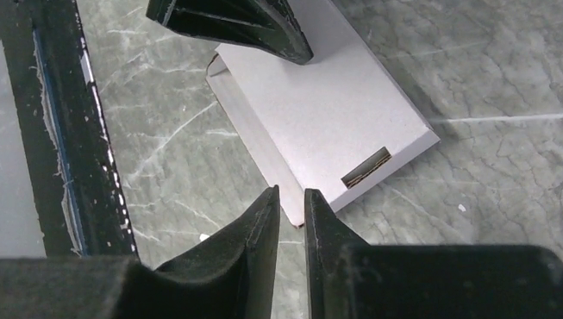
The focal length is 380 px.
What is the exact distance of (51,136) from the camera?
1.247 ft

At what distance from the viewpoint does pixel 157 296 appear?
43mm

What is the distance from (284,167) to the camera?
0.246 m

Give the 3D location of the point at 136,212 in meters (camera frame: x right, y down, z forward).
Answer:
(-0.122, 0.045, 0.325)

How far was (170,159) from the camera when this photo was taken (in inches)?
12.12

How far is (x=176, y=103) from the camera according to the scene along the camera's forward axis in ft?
1.007

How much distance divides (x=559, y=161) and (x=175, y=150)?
0.847 feet

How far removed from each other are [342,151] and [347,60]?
0.051 meters

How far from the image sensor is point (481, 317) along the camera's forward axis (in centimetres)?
3.0

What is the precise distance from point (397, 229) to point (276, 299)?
0.098 metres

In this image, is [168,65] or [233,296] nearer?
[233,296]

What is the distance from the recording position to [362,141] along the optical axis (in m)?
0.200

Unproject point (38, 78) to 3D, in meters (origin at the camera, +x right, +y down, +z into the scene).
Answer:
(-0.248, -0.083, 0.395)

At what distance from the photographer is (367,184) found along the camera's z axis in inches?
8.14

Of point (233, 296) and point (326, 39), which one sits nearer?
point (233, 296)

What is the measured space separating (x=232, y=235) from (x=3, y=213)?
433 mm

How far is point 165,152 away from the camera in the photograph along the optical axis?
0.311m

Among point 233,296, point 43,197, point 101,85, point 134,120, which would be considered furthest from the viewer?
point 43,197

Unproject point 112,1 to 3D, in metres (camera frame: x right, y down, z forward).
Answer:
(-0.155, -0.146, 0.350)

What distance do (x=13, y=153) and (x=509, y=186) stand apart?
18.27 inches

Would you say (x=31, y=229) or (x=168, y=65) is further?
(x=31, y=229)

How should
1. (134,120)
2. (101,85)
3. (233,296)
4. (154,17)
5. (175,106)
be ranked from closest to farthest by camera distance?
1. (233,296)
2. (154,17)
3. (175,106)
4. (134,120)
5. (101,85)

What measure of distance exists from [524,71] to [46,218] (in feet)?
1.378
